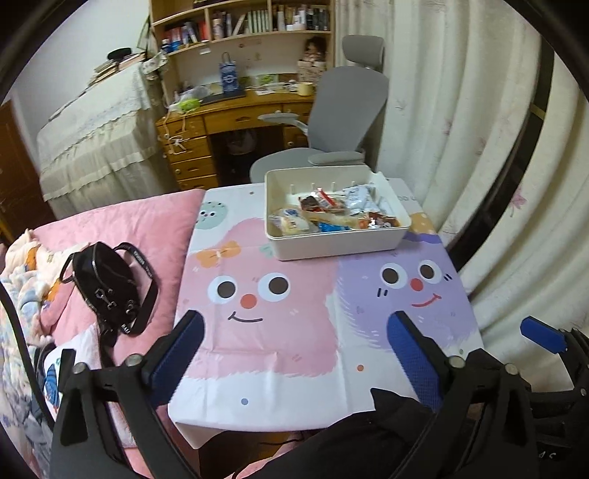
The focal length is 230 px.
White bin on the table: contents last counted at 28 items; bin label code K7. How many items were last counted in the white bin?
28 items
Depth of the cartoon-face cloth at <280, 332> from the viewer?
40.2 cm
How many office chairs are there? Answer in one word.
One
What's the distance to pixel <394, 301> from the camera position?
42.6 cm
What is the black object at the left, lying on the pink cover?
It is a black bag with a strap.
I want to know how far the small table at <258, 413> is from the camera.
30.9 cm
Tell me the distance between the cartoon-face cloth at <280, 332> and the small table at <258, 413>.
15.9 cm
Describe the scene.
This is a bedroom with a table in the middle, covered by a cloth with cartoon faces and holding a white bin of small packaged items. A pink-covered bed is on the left, and a wooden desk with shelves and a grey chair stands at the back. Pale curtains hang on the right, and dark gripper parts show along the bottom.
